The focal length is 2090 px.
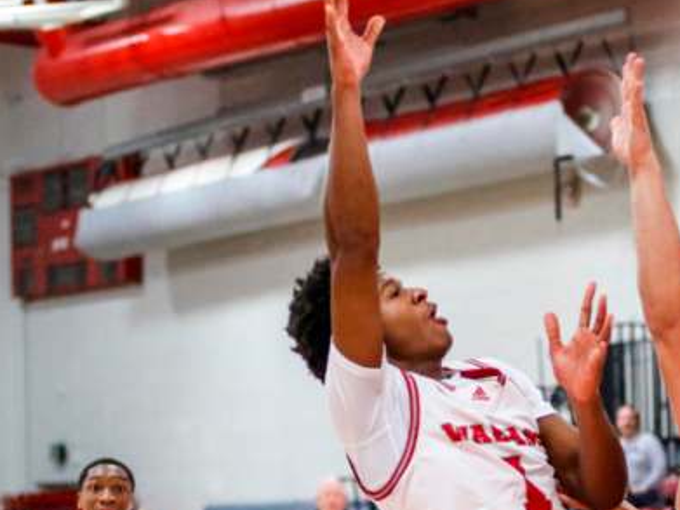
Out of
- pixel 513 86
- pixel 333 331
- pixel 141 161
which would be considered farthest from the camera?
pixel 141 161

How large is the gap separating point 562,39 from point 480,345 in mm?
3299

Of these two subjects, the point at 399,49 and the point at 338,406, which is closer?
the point at 338,406

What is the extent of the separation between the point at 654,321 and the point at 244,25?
16368 mm

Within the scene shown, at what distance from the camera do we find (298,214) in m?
22.5

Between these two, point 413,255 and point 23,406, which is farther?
point 23,406

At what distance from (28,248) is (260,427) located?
514 centimetres

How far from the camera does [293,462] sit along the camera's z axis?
77.2ft

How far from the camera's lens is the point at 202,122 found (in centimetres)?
2380

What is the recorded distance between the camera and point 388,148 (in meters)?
21.1

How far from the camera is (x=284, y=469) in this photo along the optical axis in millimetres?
23665

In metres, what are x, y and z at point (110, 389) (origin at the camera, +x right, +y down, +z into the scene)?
(-2.87, 1.68, 26.34)

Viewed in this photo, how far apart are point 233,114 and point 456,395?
60.4ft

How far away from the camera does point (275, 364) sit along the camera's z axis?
23900 mm

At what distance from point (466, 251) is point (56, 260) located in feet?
24.6

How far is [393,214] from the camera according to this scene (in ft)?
73.3

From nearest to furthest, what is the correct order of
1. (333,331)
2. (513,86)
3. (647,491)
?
(333,331), (647,491), (513,86)

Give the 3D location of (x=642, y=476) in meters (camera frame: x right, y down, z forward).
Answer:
(2.45, 1.79, 16.82)

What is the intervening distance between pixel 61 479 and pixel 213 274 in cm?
388

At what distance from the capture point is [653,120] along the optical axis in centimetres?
1976

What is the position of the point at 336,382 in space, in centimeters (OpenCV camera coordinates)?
(-1, 31, 513)

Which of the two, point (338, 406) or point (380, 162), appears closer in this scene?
point (338, 406)

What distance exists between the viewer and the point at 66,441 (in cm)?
2693
